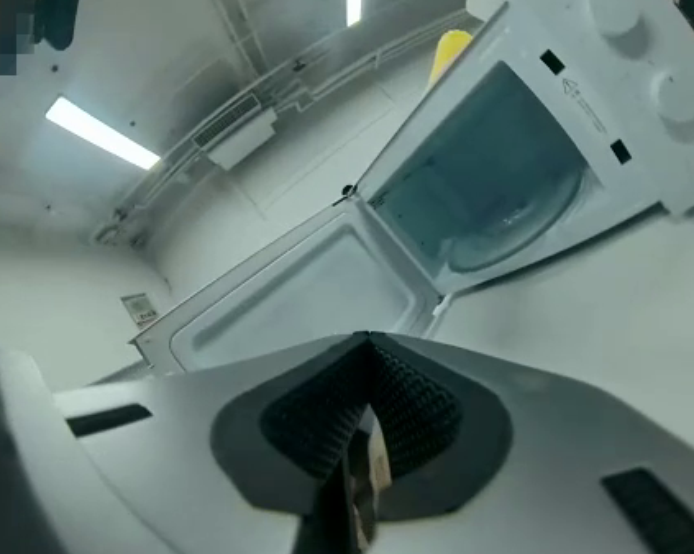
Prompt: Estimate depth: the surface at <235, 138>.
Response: 2.65 metres.

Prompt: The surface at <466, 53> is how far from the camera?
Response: 0.16 metres.

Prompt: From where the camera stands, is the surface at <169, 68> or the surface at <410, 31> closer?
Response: The surface at <169, 68>.

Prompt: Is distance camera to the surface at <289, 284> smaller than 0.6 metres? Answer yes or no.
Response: Yes.

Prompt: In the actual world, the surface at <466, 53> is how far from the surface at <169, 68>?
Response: 3.00 metres.

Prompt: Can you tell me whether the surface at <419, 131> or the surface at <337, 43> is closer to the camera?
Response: The surface at <419, 131>.

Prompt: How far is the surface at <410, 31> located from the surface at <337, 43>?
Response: 1.25 metres.

